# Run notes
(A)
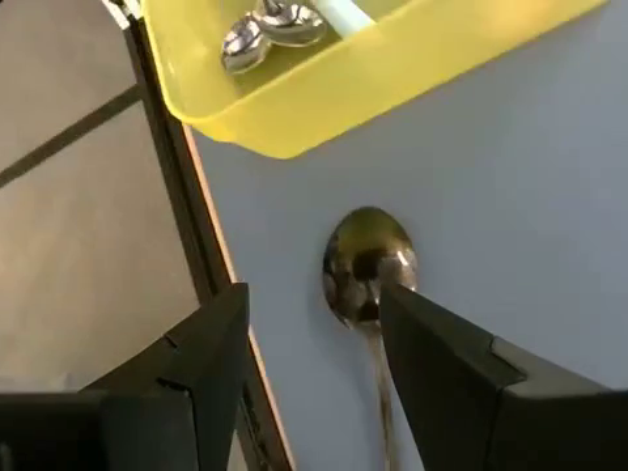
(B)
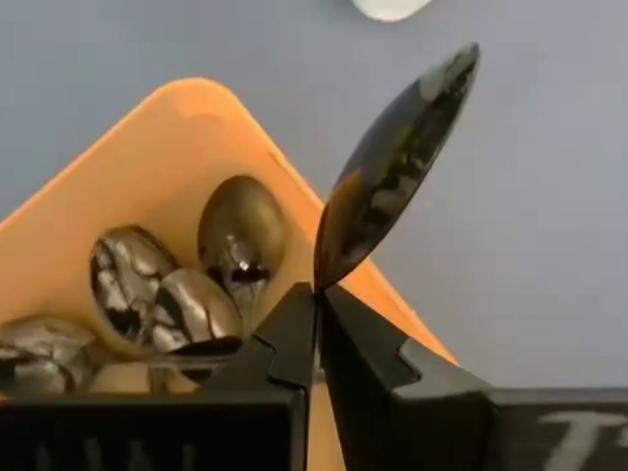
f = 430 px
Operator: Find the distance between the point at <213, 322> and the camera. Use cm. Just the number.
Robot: 14.9
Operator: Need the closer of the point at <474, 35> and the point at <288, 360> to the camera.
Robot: point at <288, 360>
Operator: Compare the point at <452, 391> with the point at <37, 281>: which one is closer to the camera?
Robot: point at <452, 391>
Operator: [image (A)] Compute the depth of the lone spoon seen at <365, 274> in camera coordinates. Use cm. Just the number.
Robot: 16.9
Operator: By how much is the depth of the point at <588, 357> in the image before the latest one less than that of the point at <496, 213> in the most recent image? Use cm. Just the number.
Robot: 4.6
